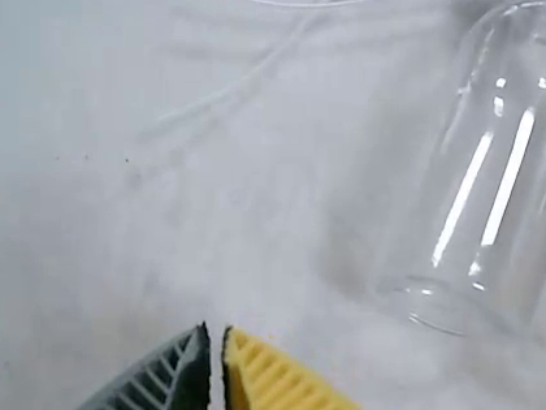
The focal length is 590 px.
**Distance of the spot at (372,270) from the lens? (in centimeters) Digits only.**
19.1

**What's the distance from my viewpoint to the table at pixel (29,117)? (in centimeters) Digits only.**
24.6

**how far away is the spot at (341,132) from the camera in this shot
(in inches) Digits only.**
8.5

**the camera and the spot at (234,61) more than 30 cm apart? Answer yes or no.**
No

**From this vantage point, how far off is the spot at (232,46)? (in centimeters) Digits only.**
24.4

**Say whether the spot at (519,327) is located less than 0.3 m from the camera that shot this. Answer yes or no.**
Yes

